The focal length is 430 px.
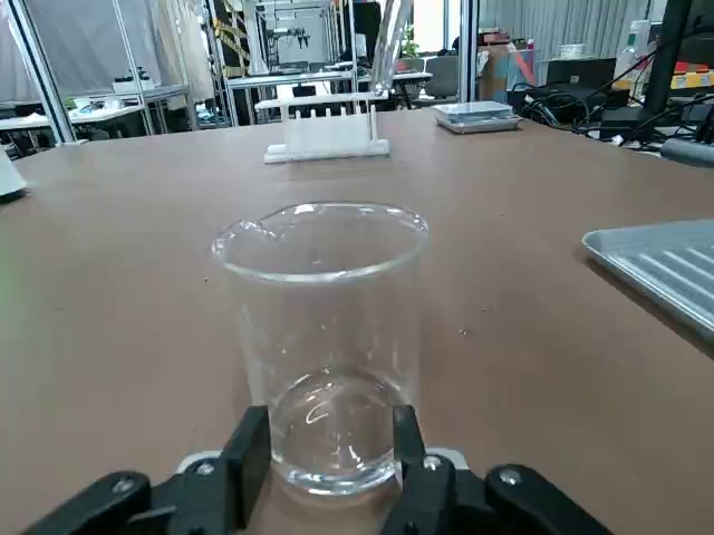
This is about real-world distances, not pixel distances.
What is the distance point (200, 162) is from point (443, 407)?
750 mm

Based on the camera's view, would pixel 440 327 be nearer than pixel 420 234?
Yes

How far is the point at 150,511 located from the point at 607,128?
2.978 feet

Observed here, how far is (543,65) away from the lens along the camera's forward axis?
46.65 inches

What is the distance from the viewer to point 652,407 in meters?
0.198

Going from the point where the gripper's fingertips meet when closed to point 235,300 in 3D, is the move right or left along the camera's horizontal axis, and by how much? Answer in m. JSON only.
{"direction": "left", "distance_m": 0.046}

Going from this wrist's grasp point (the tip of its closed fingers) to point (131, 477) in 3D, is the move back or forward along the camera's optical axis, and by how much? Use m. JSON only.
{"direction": "back", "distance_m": 0.053}

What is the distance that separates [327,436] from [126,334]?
0.584 ft

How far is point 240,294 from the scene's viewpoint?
0.604ft

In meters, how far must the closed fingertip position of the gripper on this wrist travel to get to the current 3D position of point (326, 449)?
0.032

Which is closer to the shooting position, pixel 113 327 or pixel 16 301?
pixel 113 327

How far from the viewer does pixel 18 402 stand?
0.765 ft

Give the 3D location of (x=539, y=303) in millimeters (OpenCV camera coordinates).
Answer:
(120, 23, 285)

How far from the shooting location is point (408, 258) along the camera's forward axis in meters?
0.167

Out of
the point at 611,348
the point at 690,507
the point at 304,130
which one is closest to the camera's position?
the point at 690,507

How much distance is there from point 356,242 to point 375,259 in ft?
0.044

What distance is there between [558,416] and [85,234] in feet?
1.656

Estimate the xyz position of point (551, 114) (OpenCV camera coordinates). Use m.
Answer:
(0.402, -0.323, 0.893)

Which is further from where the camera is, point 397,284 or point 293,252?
point 293,252

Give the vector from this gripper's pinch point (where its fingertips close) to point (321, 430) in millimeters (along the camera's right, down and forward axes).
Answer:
(-7, 15, 29)

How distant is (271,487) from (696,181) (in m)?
0.566

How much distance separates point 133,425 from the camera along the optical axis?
0.212m

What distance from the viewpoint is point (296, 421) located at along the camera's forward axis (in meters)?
0.187

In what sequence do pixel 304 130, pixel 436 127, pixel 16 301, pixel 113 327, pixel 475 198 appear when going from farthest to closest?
pixel 436 127
pixel 304 130
pixel 475 198
pixel 16 301
pixel 113 327

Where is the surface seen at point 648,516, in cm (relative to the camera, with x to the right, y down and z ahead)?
(10.4, 8.8, 15.3)

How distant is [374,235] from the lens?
197 mm

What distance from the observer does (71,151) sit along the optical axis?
1.070m
